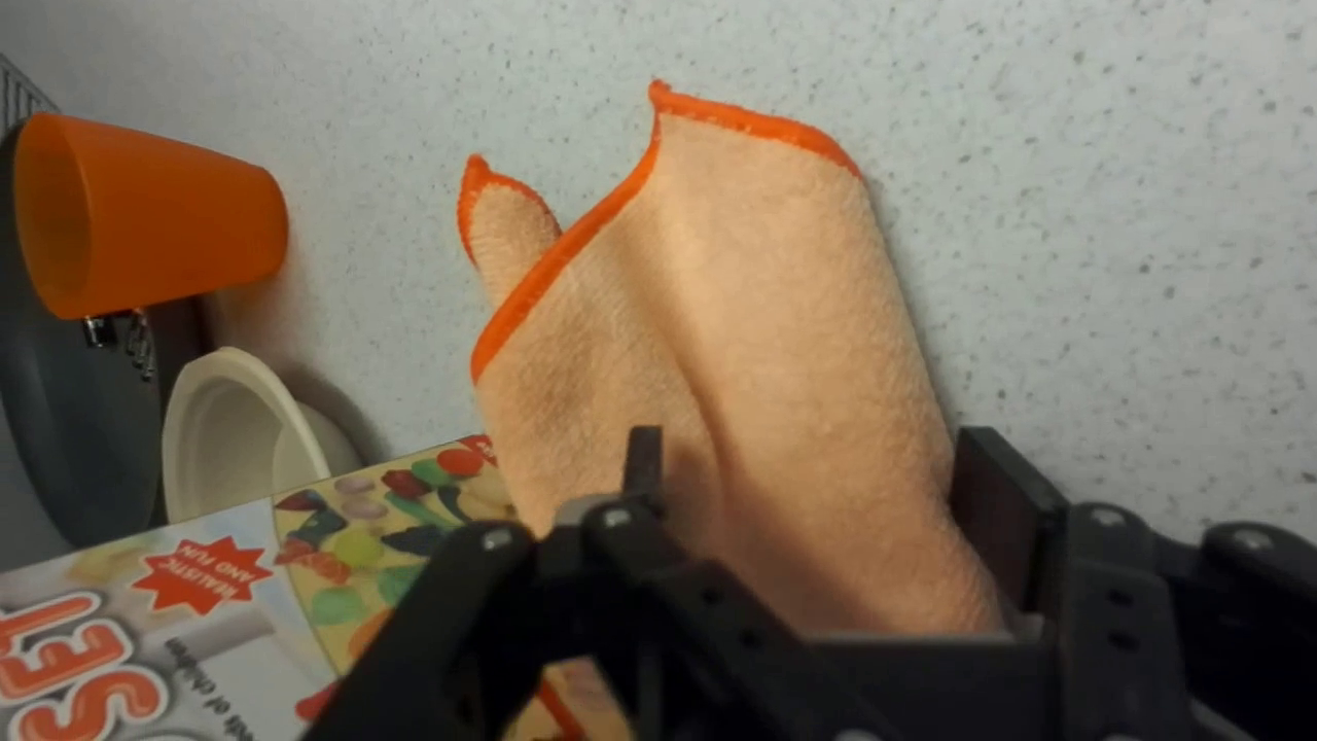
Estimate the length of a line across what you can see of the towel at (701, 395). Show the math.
Actual size ≈ 10.1 cm
Endpoints: (501, 462), (912, 326)
Apparent size = √((912 − 501)² + (462 − 326)²) = 433 px
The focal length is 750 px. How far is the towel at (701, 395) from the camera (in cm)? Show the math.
Depth = focal length × actual size / apparent size = 750 × 10.1 / 433 = 17.5 cm
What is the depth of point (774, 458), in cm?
17.2
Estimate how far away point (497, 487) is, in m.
0.252
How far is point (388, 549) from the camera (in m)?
0.209
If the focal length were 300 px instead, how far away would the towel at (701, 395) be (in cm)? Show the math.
Depth = focal length × actual size / apparent size = 300 × 10.1 / 433 = 7.0 cm
